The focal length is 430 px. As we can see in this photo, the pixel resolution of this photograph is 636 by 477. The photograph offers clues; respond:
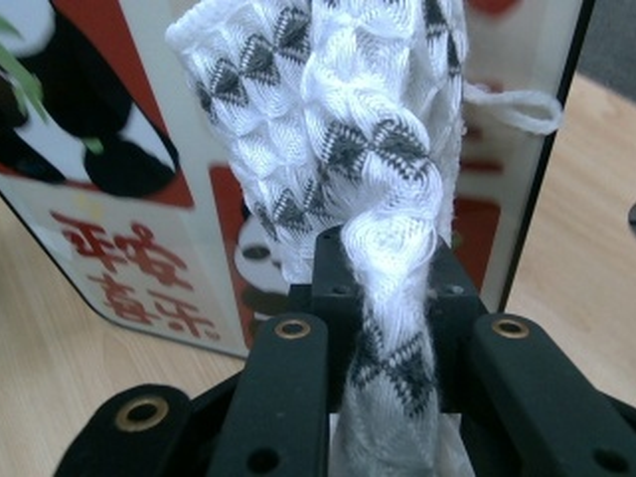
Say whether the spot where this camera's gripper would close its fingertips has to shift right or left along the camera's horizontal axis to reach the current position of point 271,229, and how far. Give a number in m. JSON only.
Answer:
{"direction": "left", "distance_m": 0.026}

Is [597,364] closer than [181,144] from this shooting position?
No

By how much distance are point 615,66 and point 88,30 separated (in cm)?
139.4

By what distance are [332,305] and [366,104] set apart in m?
0.037

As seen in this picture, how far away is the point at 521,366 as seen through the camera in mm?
61

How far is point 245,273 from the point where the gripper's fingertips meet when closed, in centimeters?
14.7

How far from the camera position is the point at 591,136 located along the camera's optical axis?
0.352 metres

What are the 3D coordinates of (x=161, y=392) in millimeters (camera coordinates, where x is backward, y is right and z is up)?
(-62, -22, -22)

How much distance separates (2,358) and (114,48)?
1.105 ft

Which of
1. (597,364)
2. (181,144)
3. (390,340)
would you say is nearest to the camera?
(390,340)

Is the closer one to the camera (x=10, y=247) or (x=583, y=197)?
(x=583, y=197)

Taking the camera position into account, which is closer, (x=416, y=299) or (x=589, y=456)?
(x=589, y=456)

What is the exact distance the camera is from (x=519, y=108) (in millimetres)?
131

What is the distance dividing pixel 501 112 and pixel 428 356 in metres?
0.094

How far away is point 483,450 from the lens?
0.069m

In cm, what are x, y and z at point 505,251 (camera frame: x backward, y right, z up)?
(-17.3, 7.7, -0.5)

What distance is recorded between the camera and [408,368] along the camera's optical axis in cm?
7.3

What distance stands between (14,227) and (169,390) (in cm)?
49.2

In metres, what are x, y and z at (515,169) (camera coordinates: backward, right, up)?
(-0.147, 0.069, 0.024)

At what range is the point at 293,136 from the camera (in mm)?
93

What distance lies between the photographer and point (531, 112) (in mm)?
130

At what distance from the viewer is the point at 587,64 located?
3.838 ft

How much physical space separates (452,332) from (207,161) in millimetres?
148

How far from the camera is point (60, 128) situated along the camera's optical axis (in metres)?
0.215

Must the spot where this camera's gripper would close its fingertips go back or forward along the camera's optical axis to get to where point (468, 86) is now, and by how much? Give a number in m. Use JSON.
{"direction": "forward", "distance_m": 0.020}

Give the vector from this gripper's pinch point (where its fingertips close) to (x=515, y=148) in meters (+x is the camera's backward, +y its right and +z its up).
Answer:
(-0.030, 0.052, 0.037)

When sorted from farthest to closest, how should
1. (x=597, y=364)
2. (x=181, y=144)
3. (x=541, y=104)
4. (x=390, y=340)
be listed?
(x=597, y=364) → (x=181, y=144) → (x=541, y=104) → (x=390, y=340)
